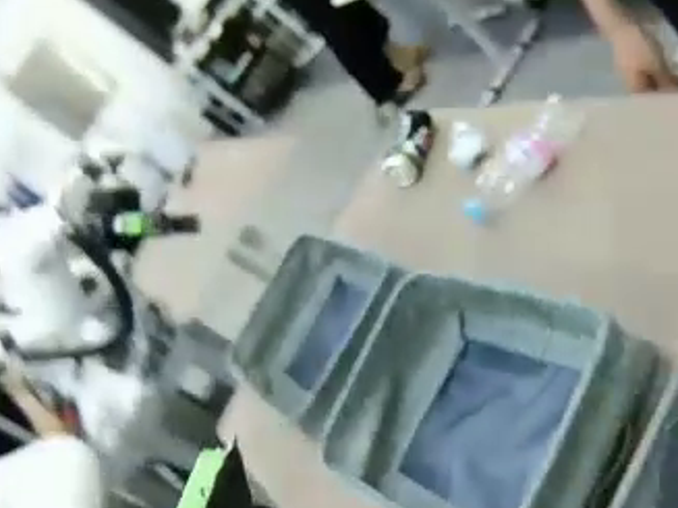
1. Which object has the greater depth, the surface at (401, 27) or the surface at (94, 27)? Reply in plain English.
The surface at (94, 27), I'd say.
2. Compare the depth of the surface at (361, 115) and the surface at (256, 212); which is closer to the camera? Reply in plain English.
The surface at (256, 212) is nearer the lens.
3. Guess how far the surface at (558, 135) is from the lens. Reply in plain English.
Around 2.7 ft.
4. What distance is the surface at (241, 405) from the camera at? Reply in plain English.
About 3.7 ft.
